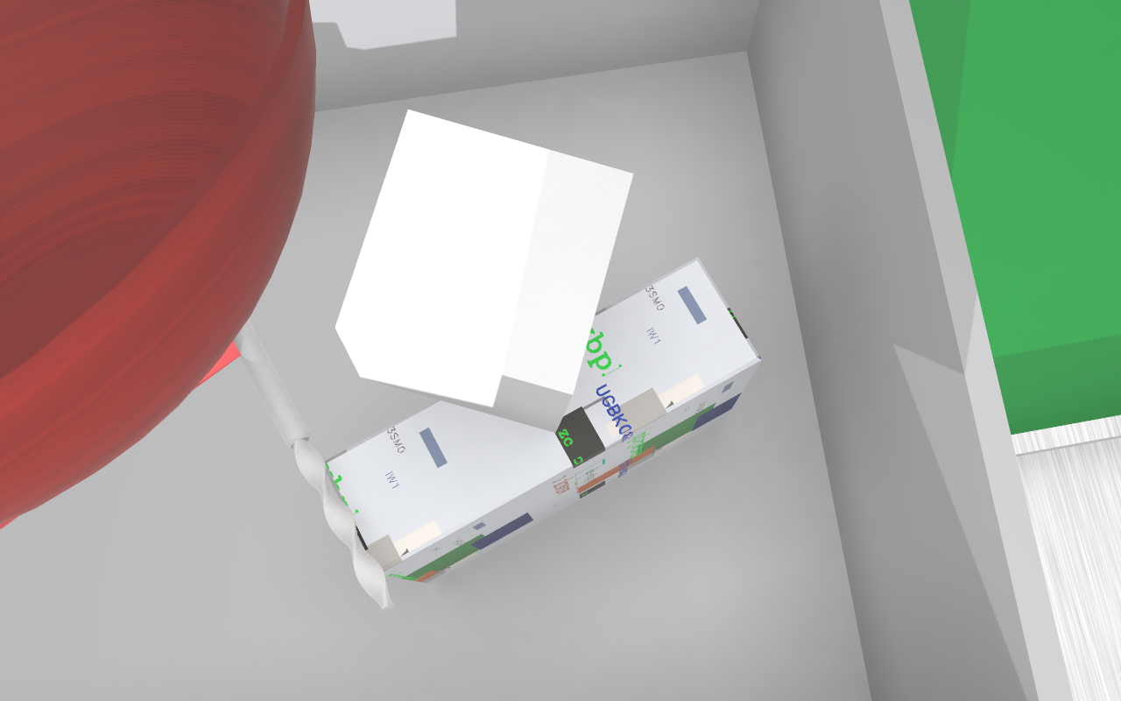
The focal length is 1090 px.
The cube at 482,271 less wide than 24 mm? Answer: No
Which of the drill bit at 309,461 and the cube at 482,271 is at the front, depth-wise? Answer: The cube
